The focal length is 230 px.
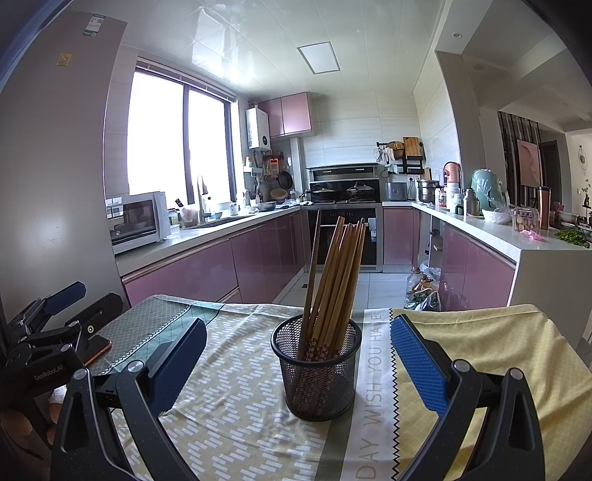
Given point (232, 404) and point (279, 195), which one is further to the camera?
point (279, 195)

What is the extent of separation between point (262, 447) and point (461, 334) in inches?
13.08

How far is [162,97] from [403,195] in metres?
2.566

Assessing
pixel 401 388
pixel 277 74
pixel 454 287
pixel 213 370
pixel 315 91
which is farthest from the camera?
pixel 315 91

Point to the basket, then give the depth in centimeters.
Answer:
[316, 374], 17.9 centimeters

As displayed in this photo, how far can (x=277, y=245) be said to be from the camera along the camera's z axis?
2.006m

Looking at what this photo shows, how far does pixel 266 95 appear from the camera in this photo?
2.338 meters

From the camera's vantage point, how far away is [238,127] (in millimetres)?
2241

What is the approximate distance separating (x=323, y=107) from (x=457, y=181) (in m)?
2.048

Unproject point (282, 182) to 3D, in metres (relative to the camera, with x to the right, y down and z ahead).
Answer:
(-0.201, -0.978, 2.898)

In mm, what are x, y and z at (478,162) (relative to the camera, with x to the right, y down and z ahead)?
(1421, -730, 1243)

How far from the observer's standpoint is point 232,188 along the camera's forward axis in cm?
246.1

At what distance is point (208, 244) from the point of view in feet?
3.630

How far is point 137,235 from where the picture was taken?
86.5 cm

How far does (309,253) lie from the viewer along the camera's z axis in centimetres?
262.0

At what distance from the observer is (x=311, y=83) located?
2.112 m

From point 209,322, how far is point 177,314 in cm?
9.6

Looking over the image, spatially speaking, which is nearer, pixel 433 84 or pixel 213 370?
pixel 213 370
